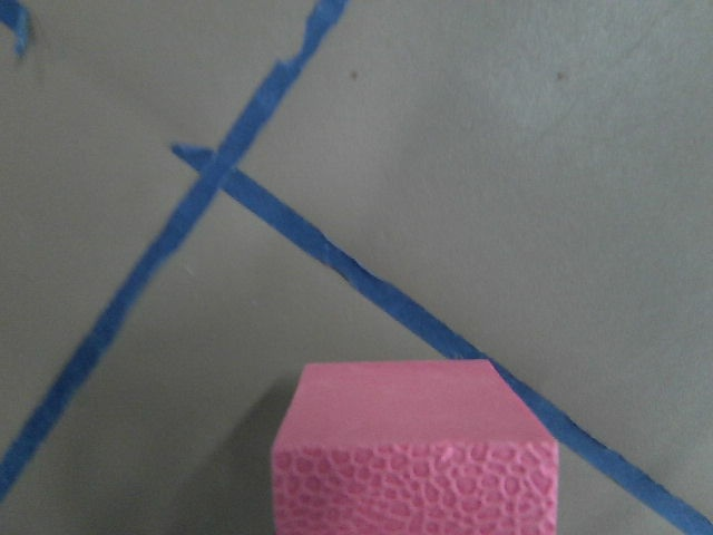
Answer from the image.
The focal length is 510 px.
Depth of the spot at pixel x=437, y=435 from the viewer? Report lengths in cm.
12.0

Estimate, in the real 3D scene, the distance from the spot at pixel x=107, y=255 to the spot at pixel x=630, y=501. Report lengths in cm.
22.2

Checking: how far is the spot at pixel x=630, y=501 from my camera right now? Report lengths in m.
0.198

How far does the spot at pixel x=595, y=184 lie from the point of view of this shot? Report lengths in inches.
7.5

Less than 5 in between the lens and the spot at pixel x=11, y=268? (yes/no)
no

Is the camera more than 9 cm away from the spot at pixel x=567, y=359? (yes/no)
yes

